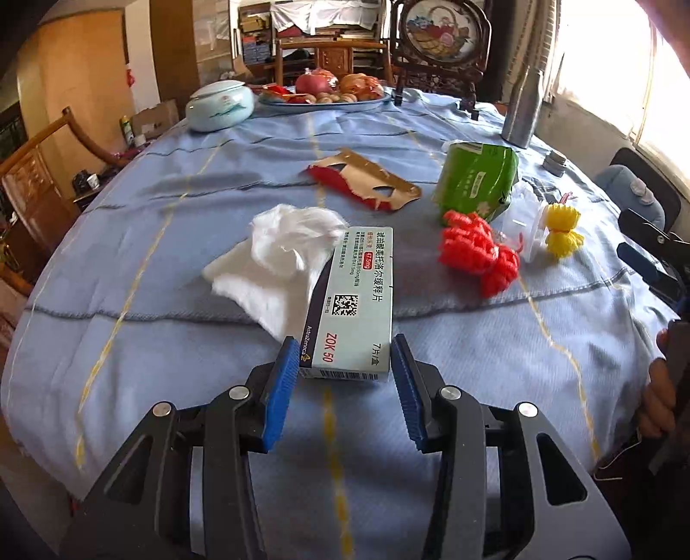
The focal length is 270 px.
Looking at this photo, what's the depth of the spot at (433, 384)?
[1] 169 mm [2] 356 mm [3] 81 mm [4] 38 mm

[3]

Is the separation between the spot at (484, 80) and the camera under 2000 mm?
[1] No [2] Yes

[2]

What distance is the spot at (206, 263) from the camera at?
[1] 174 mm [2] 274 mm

[1]

